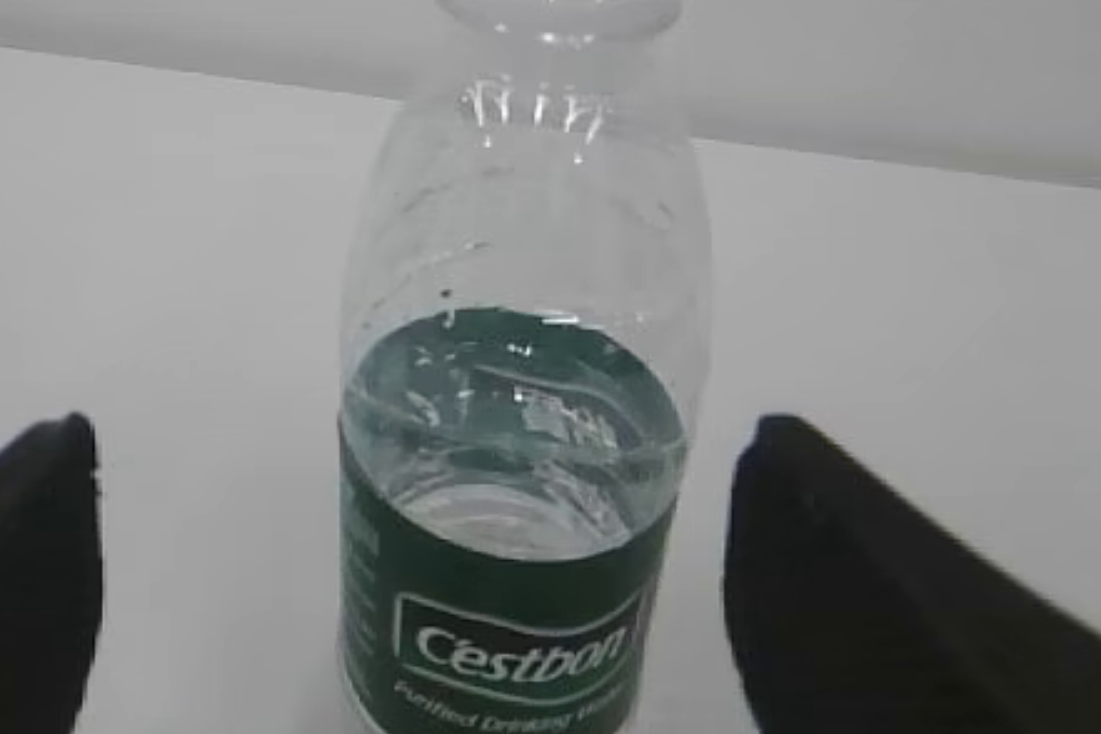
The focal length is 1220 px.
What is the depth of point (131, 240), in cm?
38.8
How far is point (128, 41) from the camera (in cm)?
50.1
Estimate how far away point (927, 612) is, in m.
0.08
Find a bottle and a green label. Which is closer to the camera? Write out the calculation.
Bottle: at (528, 265), depth ~ 17.1 cm
Green label: at (495, 665), depth ~ 19.5 cm
Comparison: 17.1 < 19.5
Answer: bottle
